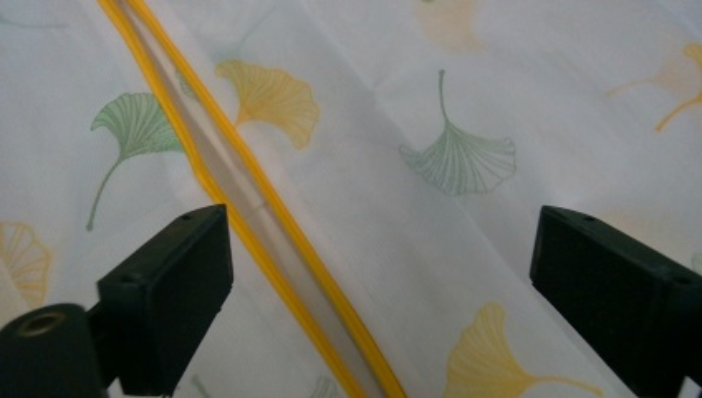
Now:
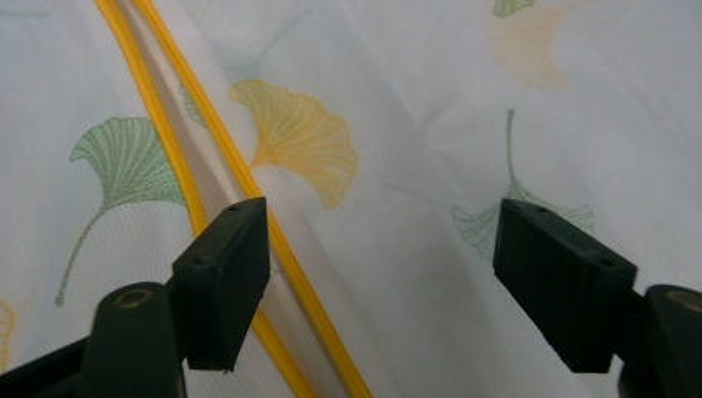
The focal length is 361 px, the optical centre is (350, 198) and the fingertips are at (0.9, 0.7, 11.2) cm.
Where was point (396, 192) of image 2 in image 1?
[352, 137]
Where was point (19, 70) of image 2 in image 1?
[47, 66]
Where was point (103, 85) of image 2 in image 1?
[115, 71]
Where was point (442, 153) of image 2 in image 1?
[389, 106]
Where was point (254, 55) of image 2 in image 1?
[234, 44]
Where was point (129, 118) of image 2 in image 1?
[137, 93]
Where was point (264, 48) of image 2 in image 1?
[241, 38]
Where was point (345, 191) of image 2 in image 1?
[311, 135]
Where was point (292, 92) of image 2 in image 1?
[265, 67]
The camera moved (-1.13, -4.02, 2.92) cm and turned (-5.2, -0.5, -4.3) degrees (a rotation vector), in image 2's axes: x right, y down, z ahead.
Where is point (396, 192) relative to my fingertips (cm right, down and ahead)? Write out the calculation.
Same point in image 1: (352, 137)
Lens distortion: small
With the camera's turn undone = (352, 137) rotated by (5.2, 0.5, 4.3) degrees = (361, 103)
Shift in y = 103 - 192 = -89 px
Pixels from centre = 103 - 198 = -95 px
Depth = (focal length * move down - pixels from centre * move ahead) / shift = (361 * (-4.02) - (-95) * 2.92) / (-89) = (-1451.22 - (-277.4)) / (-89) = -1173.82 / (-89) = 13.2 cm
Right of the camera = (x - centre x) * depth / focal length = (396 - 350) * 13.2 / 361 = 1.7 cm
Down from the camera = (y - centre y) * depth / focal length = (192 - 198) * 13.2 / 361 = -0.2 cm
Offset = (right, down, depth) - fingertips = (1.7, -0.2, 13.2) - (0.9, 0.7, 11.2) = (0.8, -0.9, 2.0) cm
Between the fingers? no
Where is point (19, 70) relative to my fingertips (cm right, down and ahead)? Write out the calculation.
Same point in image 1: (47, 66)
Lens distortion: small
With the camera's turn undone = (47, 66) rotated by (5.2, 0.5, 4.3) degrees = (52, 5)
Shift in y = 5 - 70 = -65 px
Pixels from centre = 5 - 198 = -193 px
Depth = (focal length * move down - pixels from centre * move ahead) / shift = (361 * (-4.02) - (-193) * 2.92) / (-65) = (-1451.22 - (-563.56)) / (-65) = -887.66 / (-65) = 13.7 cm
Right of the camera: about -12.7 cm
Down from the camera: about -4.9 cm
Offset = (right, down, depth) - fingertips = (-12.7, -4.9, 13.7) - (0.9, 0.7, 11.2) = (-13.6, -5.6, 2.5) cm
Between the fingers? no
